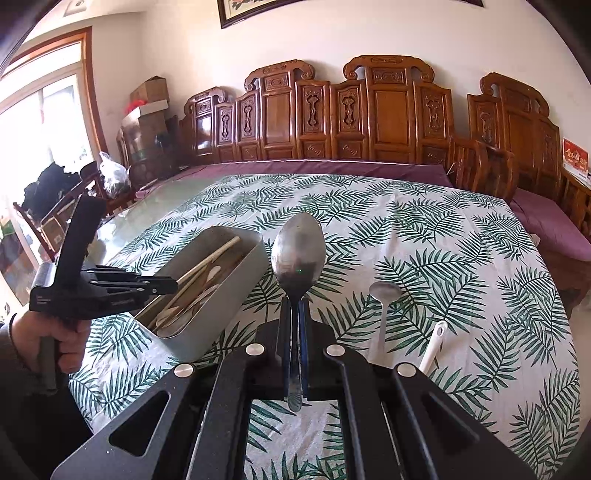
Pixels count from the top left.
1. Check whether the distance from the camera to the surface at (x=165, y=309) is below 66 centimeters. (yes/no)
Yes
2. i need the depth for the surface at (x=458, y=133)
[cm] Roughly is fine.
87 centimeters
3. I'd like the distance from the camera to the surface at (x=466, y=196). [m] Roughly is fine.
0.46 meters
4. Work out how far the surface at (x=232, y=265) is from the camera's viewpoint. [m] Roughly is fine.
0.36 meters
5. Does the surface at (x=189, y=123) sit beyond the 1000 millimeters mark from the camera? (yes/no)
Yes
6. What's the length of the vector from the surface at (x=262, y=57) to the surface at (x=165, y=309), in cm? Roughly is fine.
162 centimeters
